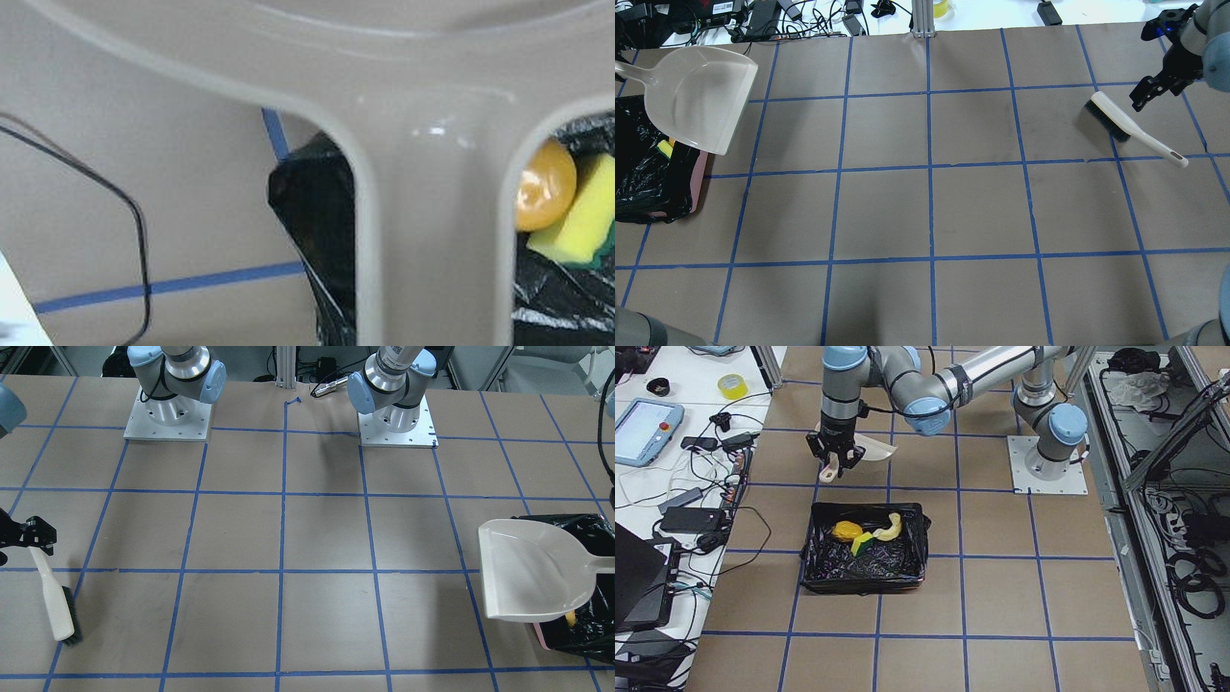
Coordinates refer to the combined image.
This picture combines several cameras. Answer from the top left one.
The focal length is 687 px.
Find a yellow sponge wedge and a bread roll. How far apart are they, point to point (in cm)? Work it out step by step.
Yellow sponge wedge: pixel (584, 205), depth ~ 39.3 cm
Bread roll: pixel (544, 184), depth ~ 38.4 cm
Offset in the image plane ~ 2.8 cm
Depth offset = 39.3 - 38.4 = 0.9 cm
Total distance = sqrt(offset in the image plane**2 + depth offset**2) = sqrt(2.8**2 + 0.9**2) = 2.9 cm
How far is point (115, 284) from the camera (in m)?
0.488
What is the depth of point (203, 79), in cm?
14.0
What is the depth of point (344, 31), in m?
0.170
